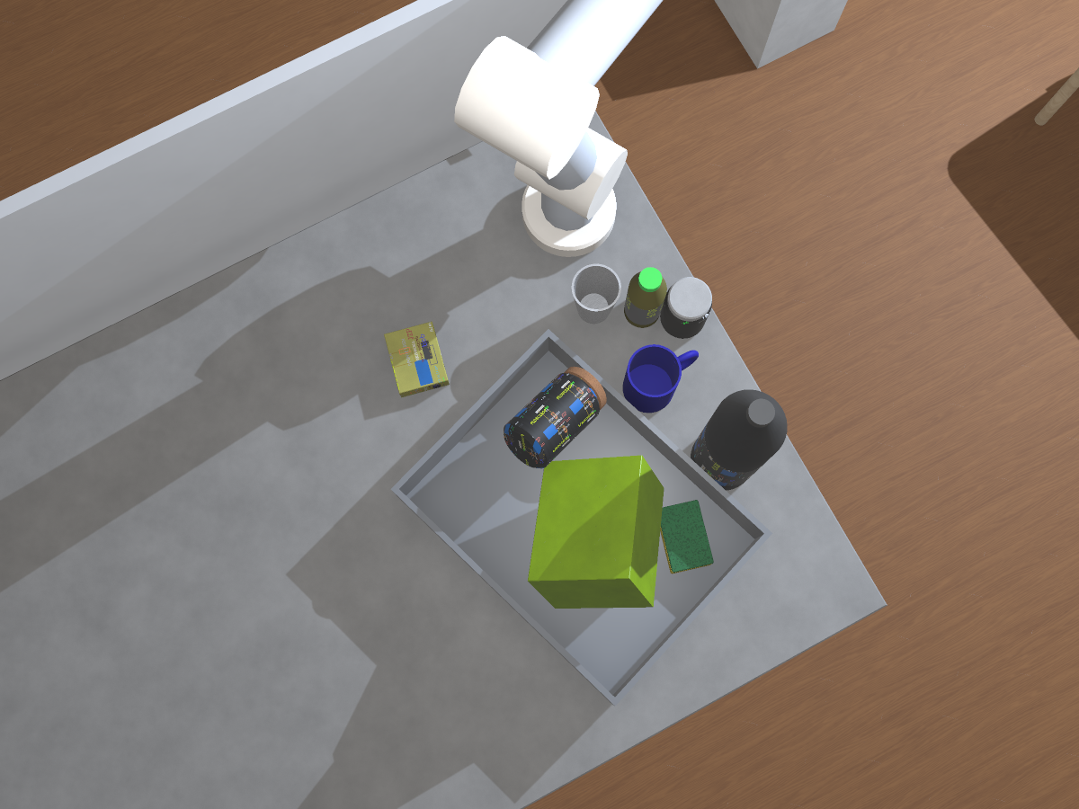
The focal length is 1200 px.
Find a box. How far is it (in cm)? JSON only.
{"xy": [597, 533], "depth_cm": 147.8}
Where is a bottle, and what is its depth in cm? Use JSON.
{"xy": [740, 437], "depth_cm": 138.6}
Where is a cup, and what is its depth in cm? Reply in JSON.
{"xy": [595, 292], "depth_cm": 169.4}
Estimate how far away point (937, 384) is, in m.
2.638
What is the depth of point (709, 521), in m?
1.628
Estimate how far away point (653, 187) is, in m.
2.742
